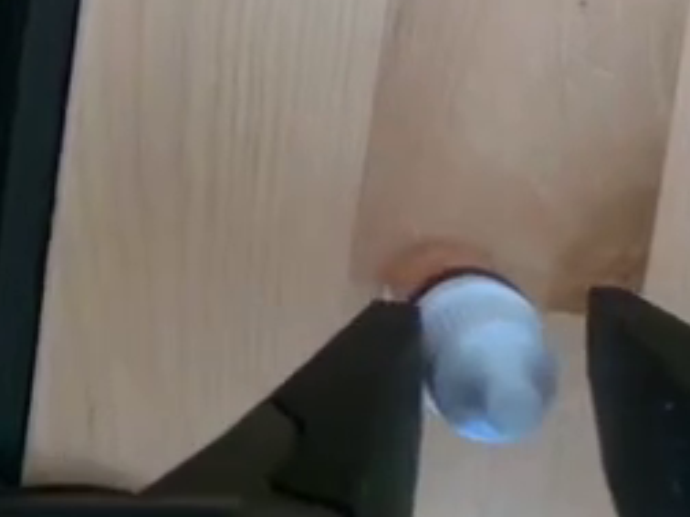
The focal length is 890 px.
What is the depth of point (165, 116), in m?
0.133
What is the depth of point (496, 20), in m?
0.137
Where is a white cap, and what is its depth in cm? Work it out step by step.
Location: (491, 365)
Endpoints: (479, 275), (498, 441)
Size in pixels = √((498 − 479)² + (441 − 275)²) = 167 px
True size ≈ 2.2 cm
Depth = focal length × true size / size in pixels = 890 × 2.2 / 167 = 11.7 cm
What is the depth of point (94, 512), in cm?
3.6
